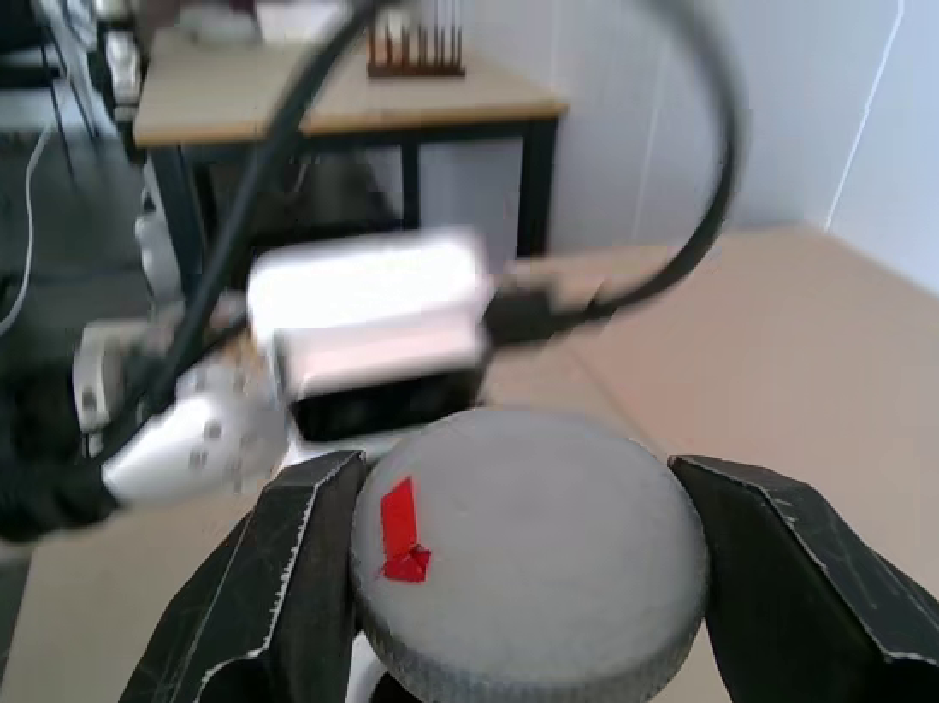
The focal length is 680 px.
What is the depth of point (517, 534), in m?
0.087
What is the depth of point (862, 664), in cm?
6.0
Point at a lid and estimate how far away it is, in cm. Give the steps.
Position in the image: (527, 567)
Opposite edges: (353, 572), (708, 572)
Size in pixels = 708 - 353 = 355 px
Real size ≈ 4.5 cm
Depth = focal length × real size / size in pixels = 680 × 4.5 / 355 = 8.6 cm
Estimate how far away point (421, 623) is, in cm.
7.9
